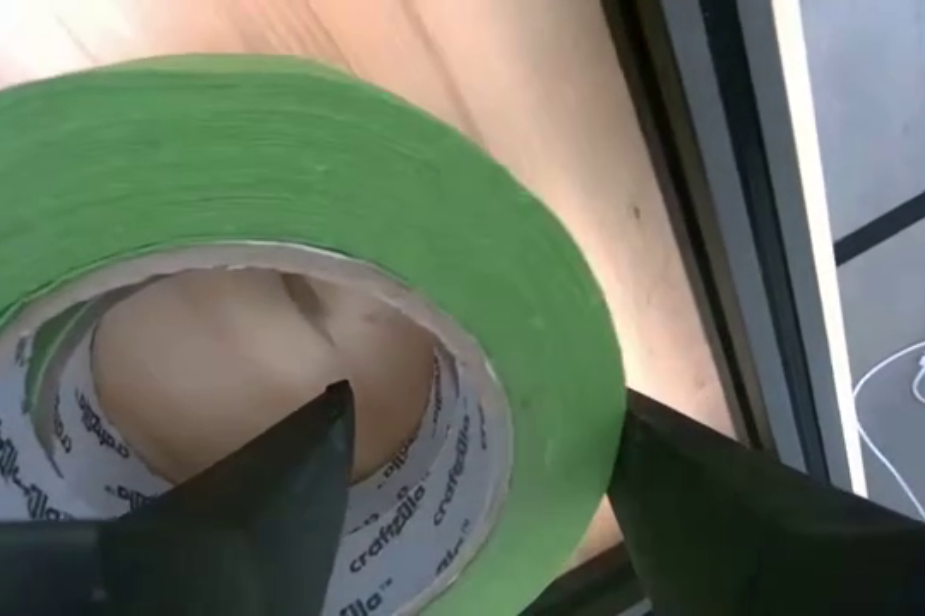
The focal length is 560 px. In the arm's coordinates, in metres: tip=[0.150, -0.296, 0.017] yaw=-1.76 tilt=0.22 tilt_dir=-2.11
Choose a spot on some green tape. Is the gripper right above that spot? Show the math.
Green tape: pixel (101, 165)
Going straight down, the gripper lands at: (481, 405)
Offset right in the picture ≈ -0.052 m
Offset up in the picture ≈ 0.052 m
Picture right, in the arm's axes = (cos(yaw), sin(yaw)) = (cos(-1.76), sin(-1.76)) = (-0.188, -0.982)
Picture up, in the arm's axes = (-sin(yaw), cos(yaw)) = (0.982, -0.188)
Move = offset right × picture right + offset up × picture up = -0.052 × (-0.188, -0.982) + 0.052 × (0.982, -0.188) = (0.061, 0.041) m
Target = tip + move = (0.150, -0.296) + (0.061, 0.041) = (0.211, -0.255) m
Distance to move = √(0.061² + 0.041²) = 0.073 m
Lined up (within 0.02 m)? 0.073 ≥ 0.02, so no
